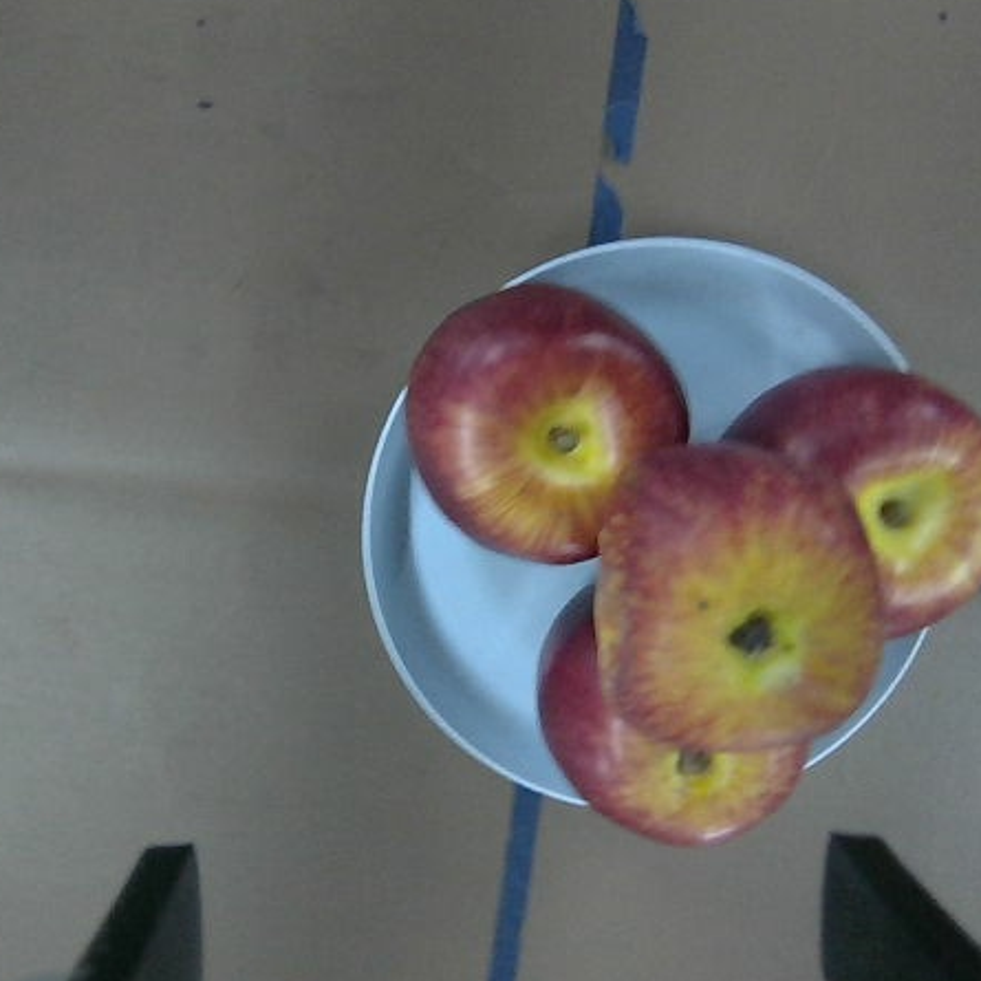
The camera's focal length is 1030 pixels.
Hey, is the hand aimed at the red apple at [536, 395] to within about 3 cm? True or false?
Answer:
False.
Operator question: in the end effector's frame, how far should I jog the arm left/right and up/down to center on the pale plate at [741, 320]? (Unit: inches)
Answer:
3.4 in to the right; 3.7 in up.
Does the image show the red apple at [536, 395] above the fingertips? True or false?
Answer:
True.
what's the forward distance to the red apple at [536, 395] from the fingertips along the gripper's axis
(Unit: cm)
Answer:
10.9 cm.
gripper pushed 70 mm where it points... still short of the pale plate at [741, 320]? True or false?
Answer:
True.
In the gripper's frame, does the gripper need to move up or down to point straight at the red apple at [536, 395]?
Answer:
Up.
